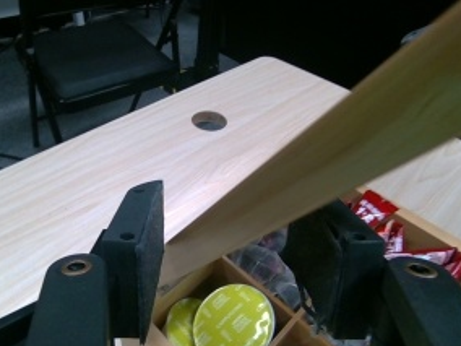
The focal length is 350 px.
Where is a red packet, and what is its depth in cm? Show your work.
Pixel: (374, 207)
Opposite edges: (362, 198), (384, 217)
Size in the image = sqrt((384 - 362)^2 + (217 - 198)^2) = 29 px
Physical size ≈ 2.1 cm
Distance = focal length * physical size / size in the image = 350 * 2.1 / 29 = 25.3 cm
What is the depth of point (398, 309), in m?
0.065
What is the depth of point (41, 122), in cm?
149.8
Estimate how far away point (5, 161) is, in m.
1.337
